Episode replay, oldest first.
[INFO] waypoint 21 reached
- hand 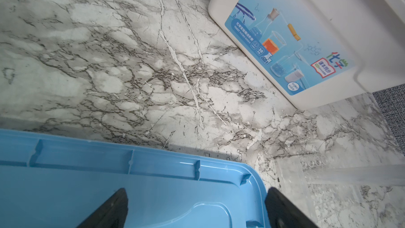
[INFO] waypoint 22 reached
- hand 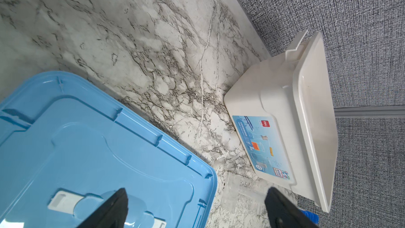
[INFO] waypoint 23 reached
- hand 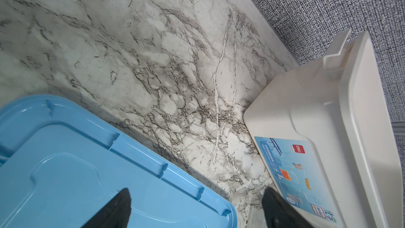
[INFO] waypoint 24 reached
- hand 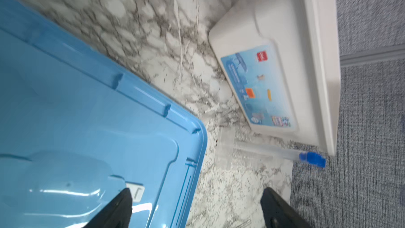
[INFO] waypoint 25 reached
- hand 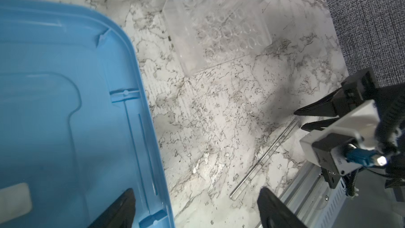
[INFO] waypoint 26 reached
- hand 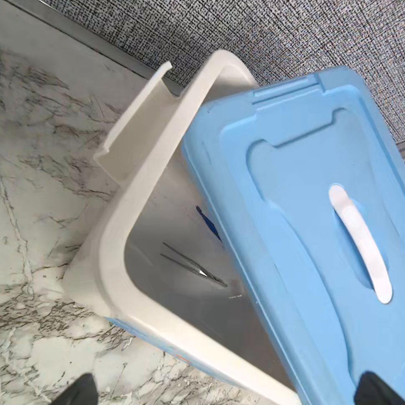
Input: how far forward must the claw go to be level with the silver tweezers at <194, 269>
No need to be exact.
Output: 0.26 metres
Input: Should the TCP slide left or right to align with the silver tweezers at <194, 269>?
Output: left
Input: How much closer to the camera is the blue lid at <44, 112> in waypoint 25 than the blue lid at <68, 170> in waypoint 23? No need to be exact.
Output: 0.05 metres
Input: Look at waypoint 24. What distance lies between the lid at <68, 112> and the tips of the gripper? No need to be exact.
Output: 0.15 metres
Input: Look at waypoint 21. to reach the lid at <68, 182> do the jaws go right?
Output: no
